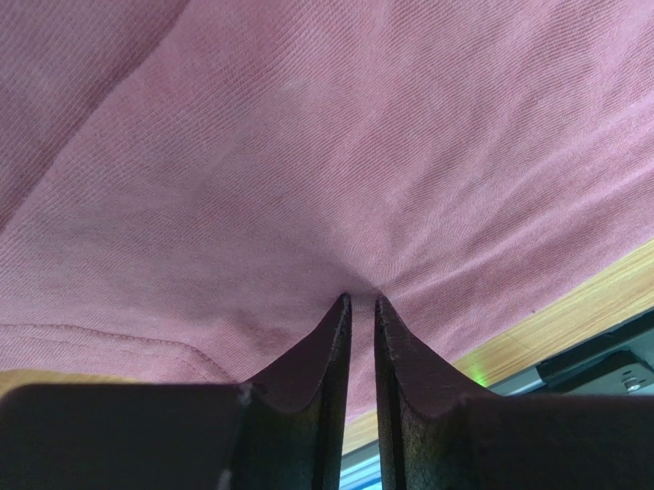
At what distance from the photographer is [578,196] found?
0.412 feet

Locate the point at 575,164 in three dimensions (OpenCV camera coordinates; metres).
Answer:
(0.068, -0.022, 0.114)

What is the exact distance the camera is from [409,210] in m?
0.118

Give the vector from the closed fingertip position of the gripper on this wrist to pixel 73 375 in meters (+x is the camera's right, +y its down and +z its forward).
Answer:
(-0.096, 0.023, 0.005)

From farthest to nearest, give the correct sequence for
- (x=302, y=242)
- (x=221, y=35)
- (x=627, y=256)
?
(x=627, y=256) > (x=302, y=242) > (x=221, y=35)

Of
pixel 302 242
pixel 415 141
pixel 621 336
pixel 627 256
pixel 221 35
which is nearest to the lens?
pixel 221 35

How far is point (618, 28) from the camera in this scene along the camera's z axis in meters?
0.085

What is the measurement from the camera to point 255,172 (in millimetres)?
101

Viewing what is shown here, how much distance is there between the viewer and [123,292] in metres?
0.121

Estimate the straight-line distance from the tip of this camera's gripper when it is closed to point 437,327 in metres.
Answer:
0.037

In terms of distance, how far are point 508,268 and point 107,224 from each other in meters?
0.121

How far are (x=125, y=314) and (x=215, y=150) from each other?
64 mm

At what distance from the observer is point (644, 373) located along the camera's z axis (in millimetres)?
275

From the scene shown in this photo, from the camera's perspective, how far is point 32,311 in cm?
12.0

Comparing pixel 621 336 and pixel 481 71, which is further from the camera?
pixel 621 336

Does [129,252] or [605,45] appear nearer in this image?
[605,45]

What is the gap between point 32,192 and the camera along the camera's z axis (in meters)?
0.095

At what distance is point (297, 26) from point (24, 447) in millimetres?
69

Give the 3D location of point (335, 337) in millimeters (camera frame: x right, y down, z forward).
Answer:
(2, 21, 103)

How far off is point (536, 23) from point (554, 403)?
7.9 centimetres

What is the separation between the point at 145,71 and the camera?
8.0cm

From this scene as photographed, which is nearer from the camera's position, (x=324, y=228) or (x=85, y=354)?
(x=324, y=228)

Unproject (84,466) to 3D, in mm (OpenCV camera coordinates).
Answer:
(-16, 15, 31)

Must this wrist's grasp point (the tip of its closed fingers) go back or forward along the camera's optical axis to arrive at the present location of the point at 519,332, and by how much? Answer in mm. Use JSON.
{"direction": "forward", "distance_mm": 54}

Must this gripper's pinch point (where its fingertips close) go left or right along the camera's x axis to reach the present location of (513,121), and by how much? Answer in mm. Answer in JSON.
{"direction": "right", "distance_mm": 31}

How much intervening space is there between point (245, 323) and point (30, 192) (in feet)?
0.241

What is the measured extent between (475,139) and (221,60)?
0.194ft
